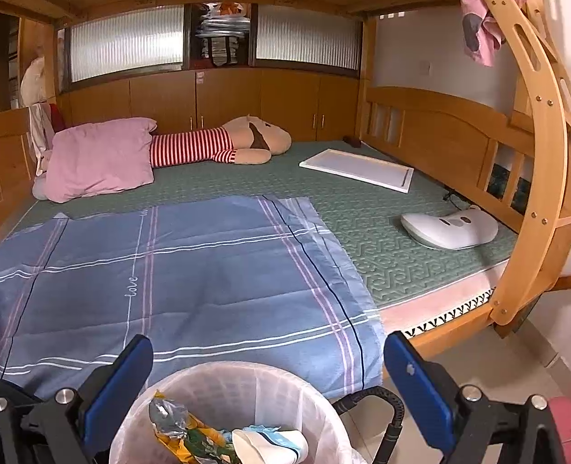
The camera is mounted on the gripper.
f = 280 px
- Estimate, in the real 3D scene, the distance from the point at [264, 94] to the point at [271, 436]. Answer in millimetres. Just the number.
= 1683
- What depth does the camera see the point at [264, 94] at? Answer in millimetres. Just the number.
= 1557
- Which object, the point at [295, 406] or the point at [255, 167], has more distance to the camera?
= point at [255, 167]
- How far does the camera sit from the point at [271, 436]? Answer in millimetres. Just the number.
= 266
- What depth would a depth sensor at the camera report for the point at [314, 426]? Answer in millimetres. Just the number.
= 284
